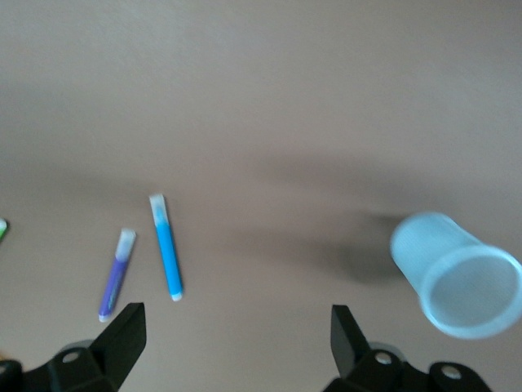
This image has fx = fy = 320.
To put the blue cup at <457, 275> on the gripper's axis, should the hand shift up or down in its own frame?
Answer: It's down.
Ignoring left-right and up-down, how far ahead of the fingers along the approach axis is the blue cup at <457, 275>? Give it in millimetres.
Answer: The blue cup at <457, 275>: 180 mm.
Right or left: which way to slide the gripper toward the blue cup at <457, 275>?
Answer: Going by the photo, right.
